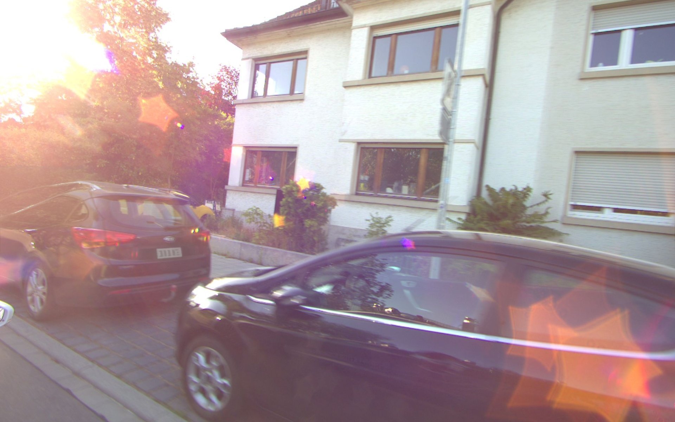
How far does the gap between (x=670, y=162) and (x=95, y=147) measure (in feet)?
57.9

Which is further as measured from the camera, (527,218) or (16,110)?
(16,110)

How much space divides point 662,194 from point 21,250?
34.1 feet

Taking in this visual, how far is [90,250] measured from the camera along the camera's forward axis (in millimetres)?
3463

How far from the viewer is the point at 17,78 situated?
2435cm

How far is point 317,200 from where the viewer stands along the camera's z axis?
25.0 ft

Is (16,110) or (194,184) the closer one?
(194,184)

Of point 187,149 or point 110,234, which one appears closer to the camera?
point 110,234

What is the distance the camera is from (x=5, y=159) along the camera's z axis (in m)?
14.1

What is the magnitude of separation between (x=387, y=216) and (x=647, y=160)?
5423 millimetres

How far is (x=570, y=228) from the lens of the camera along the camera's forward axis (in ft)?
24.6

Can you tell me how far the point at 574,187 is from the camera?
757 centimetres

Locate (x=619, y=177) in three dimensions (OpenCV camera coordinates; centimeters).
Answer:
(585, -87, 723)

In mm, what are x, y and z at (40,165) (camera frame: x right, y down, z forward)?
(-10947, -1945, 12708)

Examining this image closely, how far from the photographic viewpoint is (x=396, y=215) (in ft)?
28.6

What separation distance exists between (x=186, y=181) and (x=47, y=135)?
6127 mm

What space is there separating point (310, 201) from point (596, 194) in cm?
615

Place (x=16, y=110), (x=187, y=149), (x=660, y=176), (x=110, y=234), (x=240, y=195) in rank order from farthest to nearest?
(x=16, y=110), (x=187, y=149), (x=240, y=195), (x=660, y=176), (x=110, y=234)

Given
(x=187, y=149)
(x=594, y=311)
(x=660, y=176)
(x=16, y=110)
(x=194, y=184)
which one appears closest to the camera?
(x=594, y=311)

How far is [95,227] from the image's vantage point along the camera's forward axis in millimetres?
3440

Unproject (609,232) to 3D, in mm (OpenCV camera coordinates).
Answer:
(5571, 246, 7156)

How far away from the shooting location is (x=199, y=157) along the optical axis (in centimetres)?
1597

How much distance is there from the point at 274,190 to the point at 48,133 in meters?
10.7
